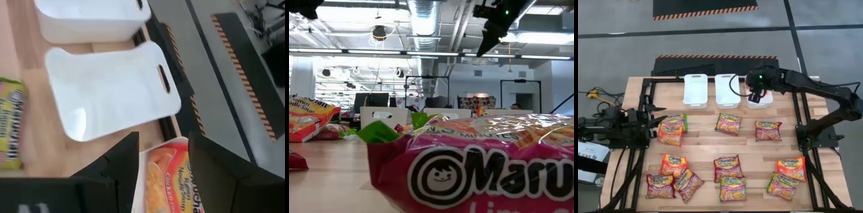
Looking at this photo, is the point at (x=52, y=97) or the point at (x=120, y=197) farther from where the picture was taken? The point at (x=52, y=97)
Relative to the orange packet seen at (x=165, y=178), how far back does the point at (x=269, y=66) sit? ~196.7 cm
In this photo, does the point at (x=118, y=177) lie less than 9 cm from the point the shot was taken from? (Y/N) Y
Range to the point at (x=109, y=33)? ~37.0 cm
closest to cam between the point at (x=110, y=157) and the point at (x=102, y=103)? The point at (x=110, y=157)
